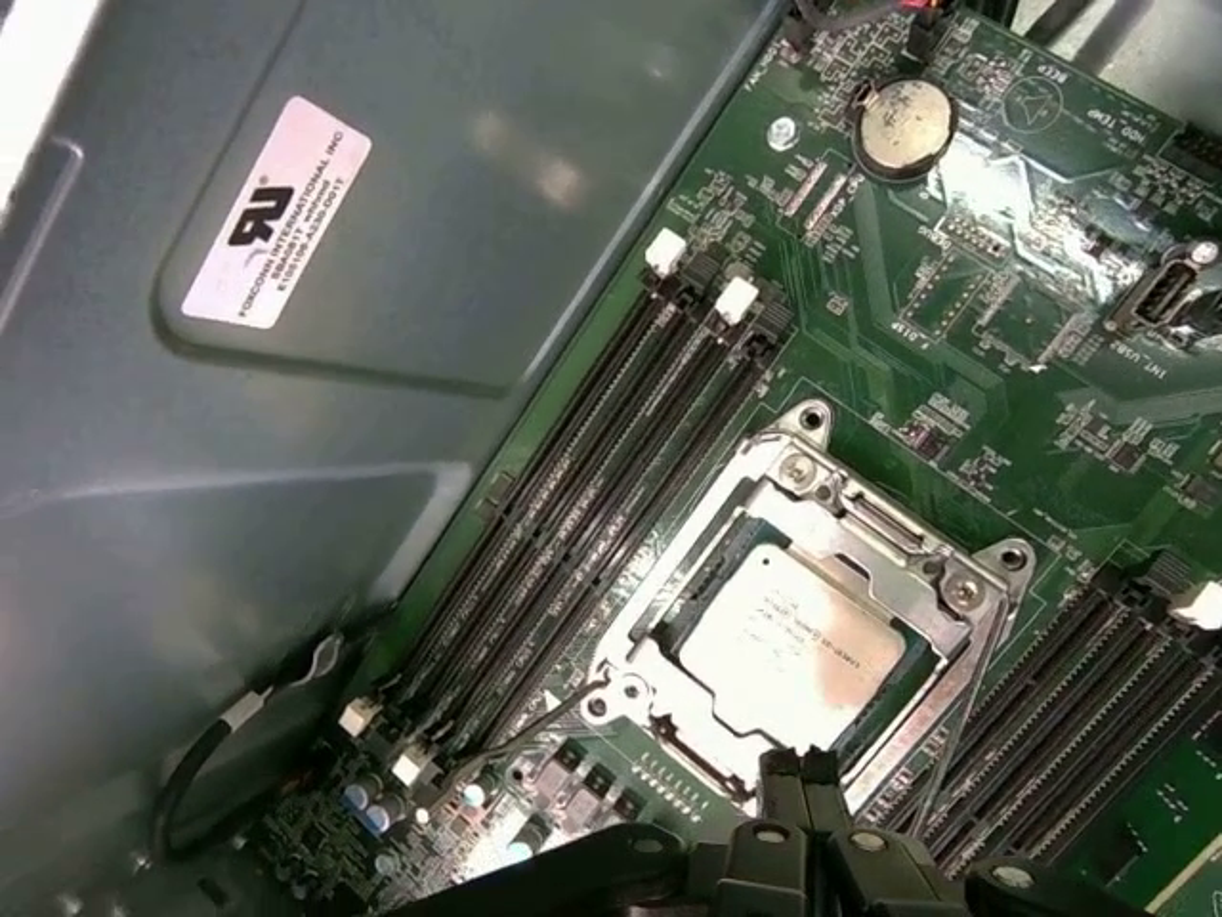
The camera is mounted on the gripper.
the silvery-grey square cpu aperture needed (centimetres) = 4
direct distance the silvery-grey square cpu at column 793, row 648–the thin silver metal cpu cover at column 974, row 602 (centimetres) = 4
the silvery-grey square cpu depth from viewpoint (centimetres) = 18
